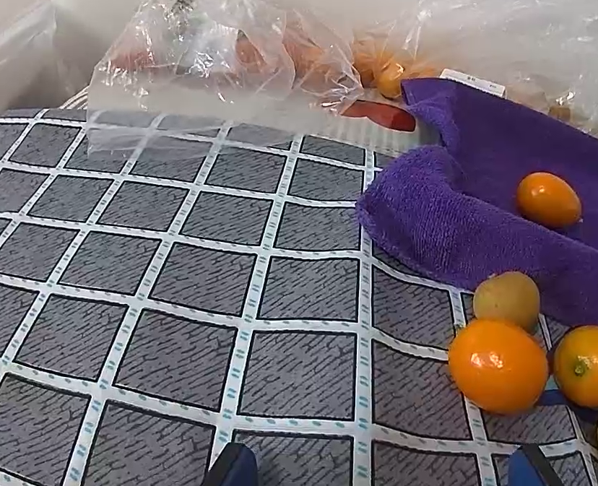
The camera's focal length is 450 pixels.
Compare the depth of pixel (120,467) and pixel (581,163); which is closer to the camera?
Pixel (120,467).

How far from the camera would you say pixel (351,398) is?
13.1 cm.

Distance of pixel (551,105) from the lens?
37.0 cm.

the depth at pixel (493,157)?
29.0 cm.

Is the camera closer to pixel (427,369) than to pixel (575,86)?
Yes.

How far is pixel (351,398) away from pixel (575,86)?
41.2 cm.

